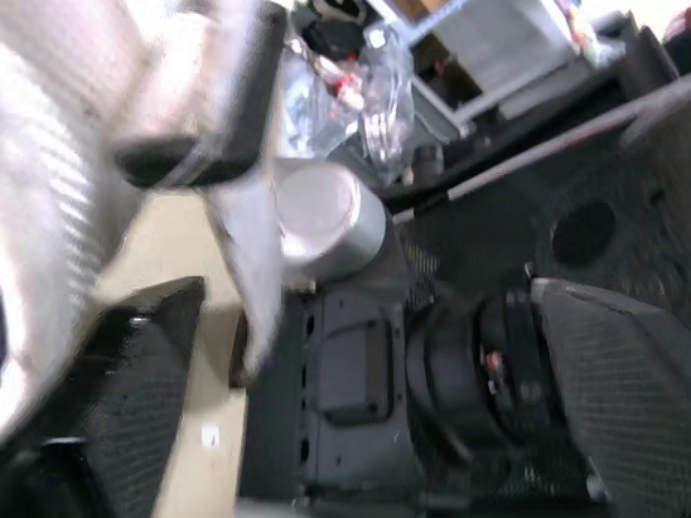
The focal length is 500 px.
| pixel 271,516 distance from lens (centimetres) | 27 |
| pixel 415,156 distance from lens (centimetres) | 60 |
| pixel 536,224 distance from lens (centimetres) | 23 |
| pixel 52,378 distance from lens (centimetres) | 6 |
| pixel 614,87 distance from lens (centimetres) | 42 |
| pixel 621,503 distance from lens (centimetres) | 8 |
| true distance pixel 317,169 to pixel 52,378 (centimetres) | 30 |
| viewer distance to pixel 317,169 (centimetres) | 35 |
